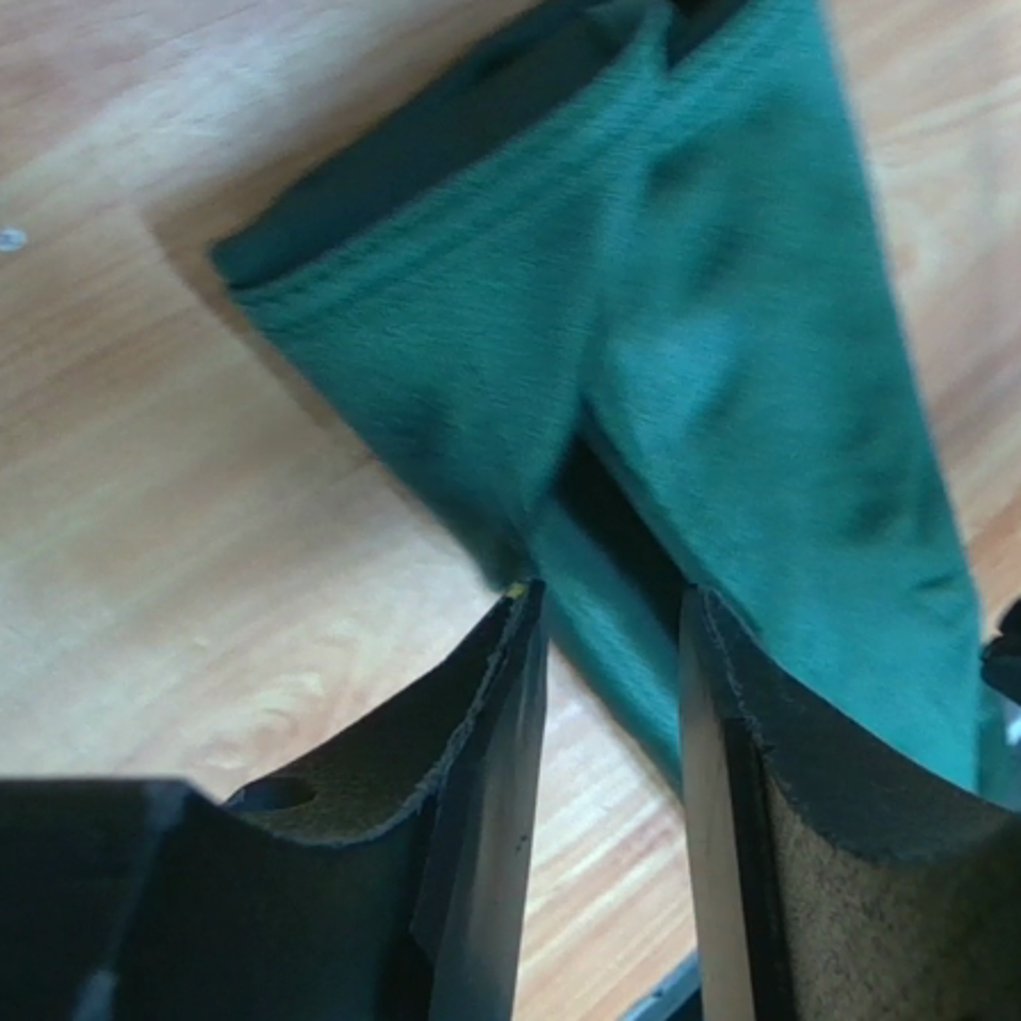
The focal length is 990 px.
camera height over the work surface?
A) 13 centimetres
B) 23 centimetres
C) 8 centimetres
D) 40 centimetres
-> A
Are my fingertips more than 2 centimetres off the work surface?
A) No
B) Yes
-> B
